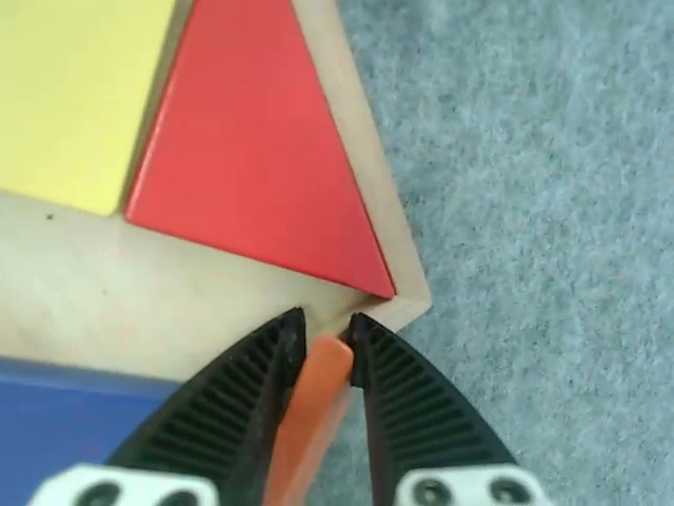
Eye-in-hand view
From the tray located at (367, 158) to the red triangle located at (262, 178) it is 32 mm.
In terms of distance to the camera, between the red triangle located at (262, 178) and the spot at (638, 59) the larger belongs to the spot at (638, 59).
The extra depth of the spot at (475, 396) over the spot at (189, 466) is 92 mm.
